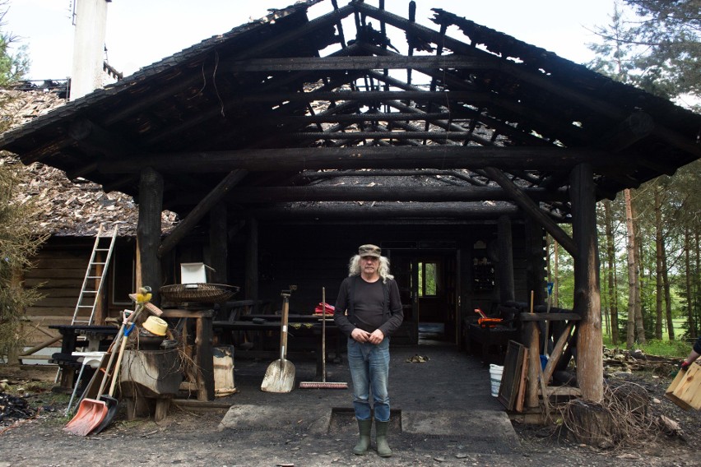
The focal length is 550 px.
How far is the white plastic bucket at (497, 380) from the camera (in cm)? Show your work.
Edge pixels: (497, 364), (491, 395)
Real size ≈ 38.3 cm
Size in pixels = √((497 - 491)² + (395 - 364)²) = 32 px
Depth = focal length × real size / size in pixels = 550 × 38.3 / 32 = 658.3 cm
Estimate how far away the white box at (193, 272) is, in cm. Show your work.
Edge pixels: (180, 273), (206, 273)
Real size ≈ 30.8 cm
Size in pixels = 206 - 180 = 26 px
Depth = focal length × real size / size in pixels = 550 × 30.8 / 26 = 651.5 cm
